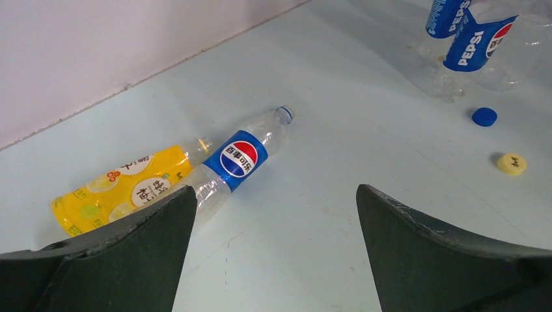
When the small blue cap located at (x=483, y=117) is dragged toward the photo's centre, which side of it trails, right or left?

Right.

If the wrist camera were aimed at the yellow-orange bottle located at (x=114, y=195), which way should it pan to aim at the small blue cap located at (x=483, y=117), left or right?

Right.

To push the small yellow cap located at (x=512, y=164) toward the yellow-orange bottle located at (x=114, y=195), should I put my hand on the right or left side of the small yellow cap located at (x=512, y=164), as seen from the camera?

Right.

Facing the lens head-on, would the small yellow cap located at (x=512, y=164) be off to your left or right?

Left.

